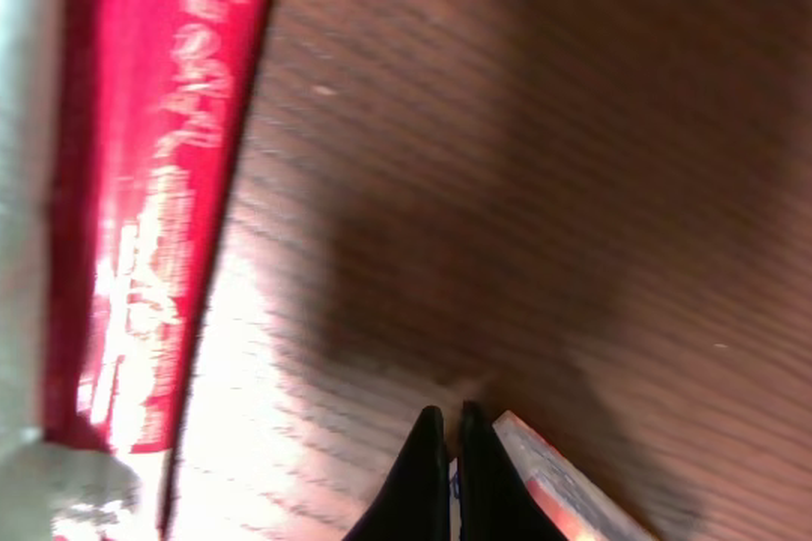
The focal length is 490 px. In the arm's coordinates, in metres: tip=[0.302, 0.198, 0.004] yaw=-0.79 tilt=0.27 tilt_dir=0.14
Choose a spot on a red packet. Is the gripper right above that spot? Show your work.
Red packet: at (161, 53)
Spot straight below the gripper: (430, 406)
Offset right in the picture ~ -0.045 m
Offset up in the picture ~ 0.071 m
Picture right, in the arm's axes = (cos(yaw), sin(yaw)) = (cos(-0.79), sin(-0.79)) = (0.704, -0.710)
Picture up, in the arm's axes = (-sin(yaw), cos(yaw)) = (0.710, 0.704)
Move = offset right * picture right + offset up * picture up = -0.045 * (0.704, -0.710) + 0.071 * (0.710, 0.704) = (0.019, 0.082) m
New position = tip + move = (0.302, 0.198) + (0.019, 0.082) = (0.321, 0.280) m
Distance to move = sqrt(0.019**2 + 0.082**2) = 0.084 m
Lined up (within 0.02 m)? 0.084 >= 0.02, so no
